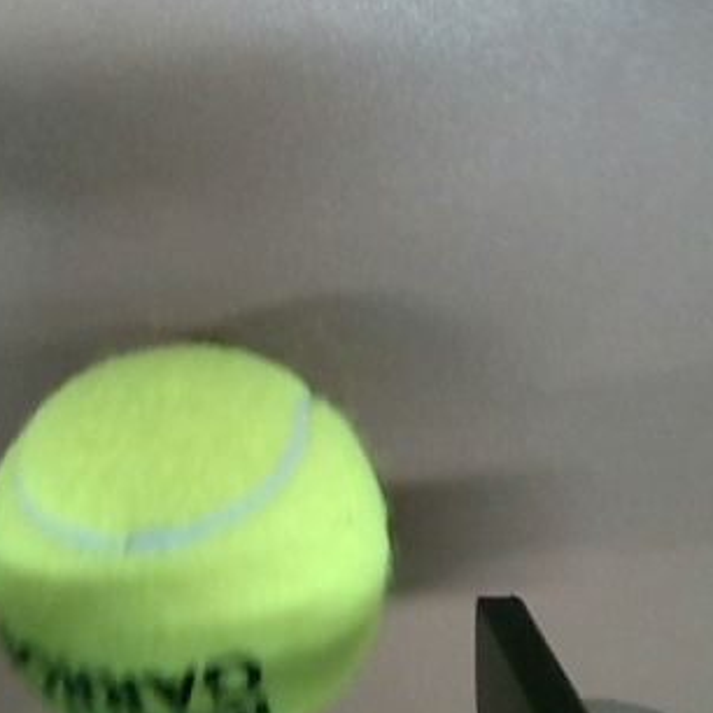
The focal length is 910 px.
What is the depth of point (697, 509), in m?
0.187
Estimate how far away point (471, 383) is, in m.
0.180
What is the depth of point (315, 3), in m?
0.163
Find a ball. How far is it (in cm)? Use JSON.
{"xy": [185, 532], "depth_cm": 12.6}
